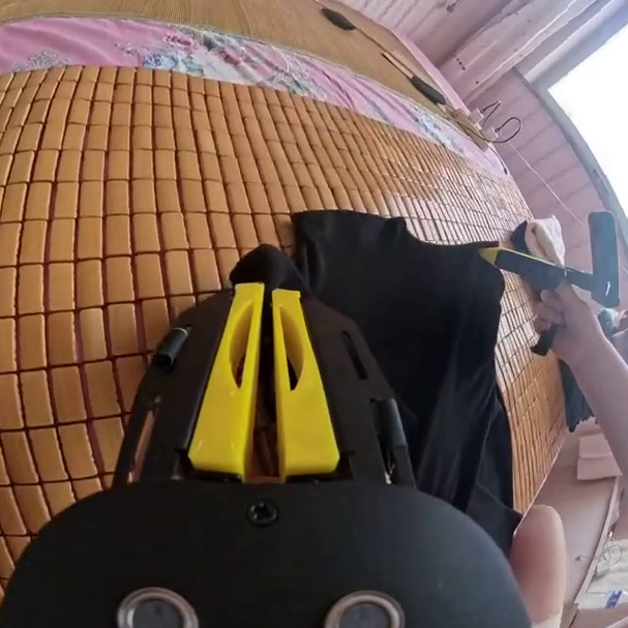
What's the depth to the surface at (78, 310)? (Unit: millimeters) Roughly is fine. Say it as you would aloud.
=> Two hundred four millimetres
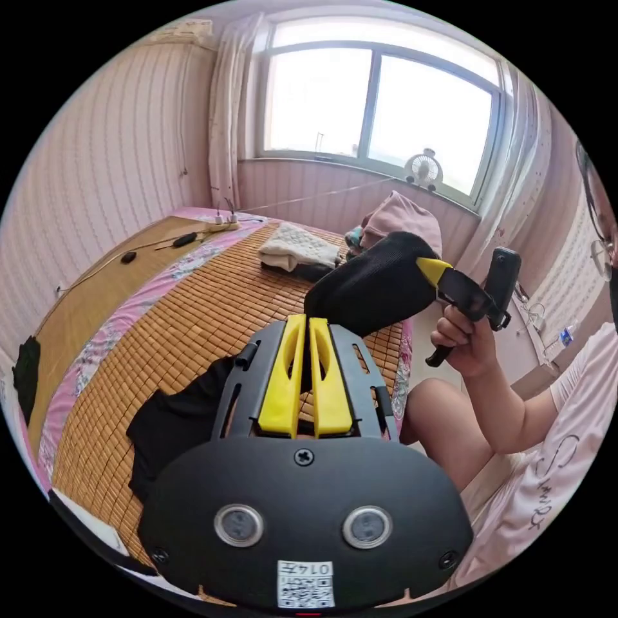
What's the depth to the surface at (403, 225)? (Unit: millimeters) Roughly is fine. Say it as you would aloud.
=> Four hundred seventy-nine millimetres
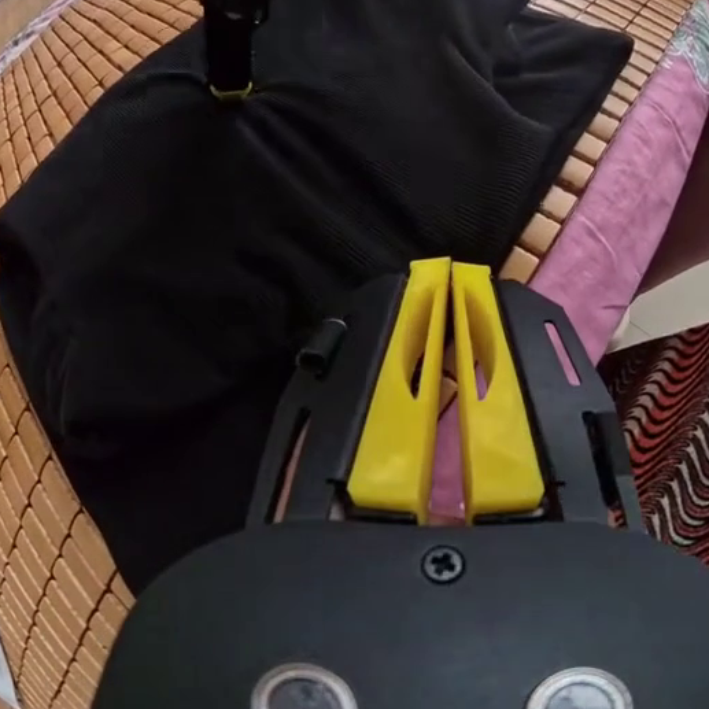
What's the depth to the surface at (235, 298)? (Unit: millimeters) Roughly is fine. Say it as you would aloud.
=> Two hundred fourteen millimetres
